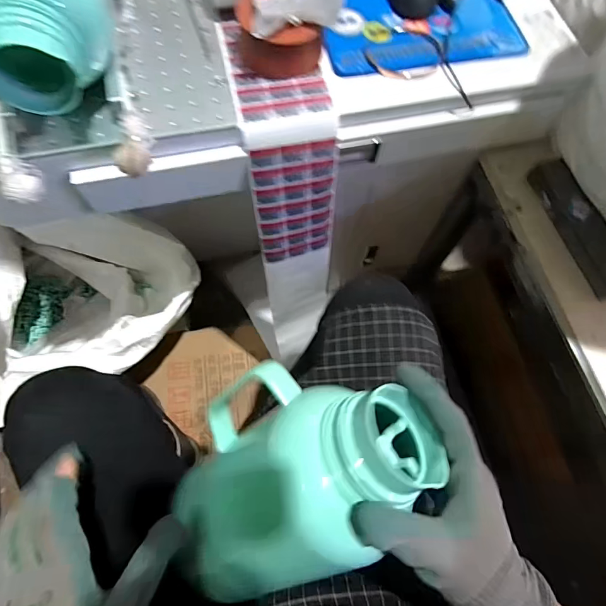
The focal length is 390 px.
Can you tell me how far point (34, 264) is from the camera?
1008mm

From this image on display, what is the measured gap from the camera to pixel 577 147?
20.32 inches

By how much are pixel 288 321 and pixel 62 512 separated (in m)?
0.489

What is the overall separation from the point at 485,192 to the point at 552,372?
28.3cm

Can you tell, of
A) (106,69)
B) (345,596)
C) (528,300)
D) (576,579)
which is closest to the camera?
(345,596)

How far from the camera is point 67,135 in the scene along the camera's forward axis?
1.365 ft

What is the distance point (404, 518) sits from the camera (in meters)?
0.250

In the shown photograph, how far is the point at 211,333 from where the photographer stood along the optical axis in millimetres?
909

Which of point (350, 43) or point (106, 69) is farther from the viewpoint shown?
point (350, 43)

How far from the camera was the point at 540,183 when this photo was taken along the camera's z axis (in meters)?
0.555

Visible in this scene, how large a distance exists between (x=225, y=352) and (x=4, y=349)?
46.5cm

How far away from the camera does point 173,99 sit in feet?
1.431

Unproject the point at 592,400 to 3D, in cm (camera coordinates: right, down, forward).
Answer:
(36.5, 12.3, 48.8)

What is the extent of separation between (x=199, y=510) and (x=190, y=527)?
0.021 metres

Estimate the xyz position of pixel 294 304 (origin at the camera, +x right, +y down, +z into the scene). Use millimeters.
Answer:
(-14, 4, 702)

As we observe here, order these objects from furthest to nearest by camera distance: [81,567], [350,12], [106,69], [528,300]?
[528,300] > [350,12] > [106,69] > [81,567]

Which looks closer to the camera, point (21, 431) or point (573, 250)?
point (21, 431)

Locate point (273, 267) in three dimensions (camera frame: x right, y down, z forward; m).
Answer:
(-0.045, -0.054, 0.613)

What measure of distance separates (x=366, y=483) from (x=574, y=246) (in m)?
0.480

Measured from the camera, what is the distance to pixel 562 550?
0.700 m

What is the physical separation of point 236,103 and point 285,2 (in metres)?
0.107

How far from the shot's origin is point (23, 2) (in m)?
0.332

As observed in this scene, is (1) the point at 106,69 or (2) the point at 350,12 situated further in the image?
(2) the point at 350,12
